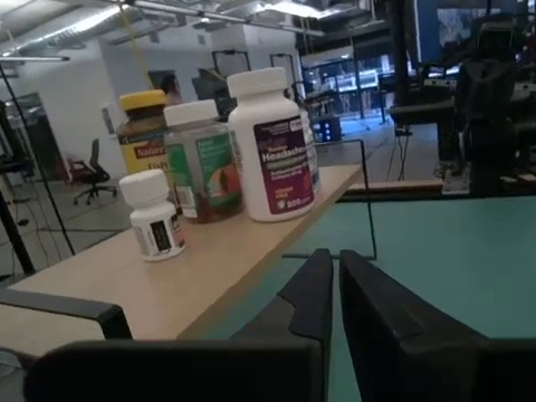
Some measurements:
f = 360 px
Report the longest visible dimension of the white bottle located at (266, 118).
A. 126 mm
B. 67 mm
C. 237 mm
A.
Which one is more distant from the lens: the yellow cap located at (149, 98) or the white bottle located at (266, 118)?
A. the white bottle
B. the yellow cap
B.
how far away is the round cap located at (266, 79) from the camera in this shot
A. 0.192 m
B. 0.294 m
B.
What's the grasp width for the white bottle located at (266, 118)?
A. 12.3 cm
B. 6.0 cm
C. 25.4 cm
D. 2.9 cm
B.
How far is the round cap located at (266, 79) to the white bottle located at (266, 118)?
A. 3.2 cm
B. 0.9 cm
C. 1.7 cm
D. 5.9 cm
A.
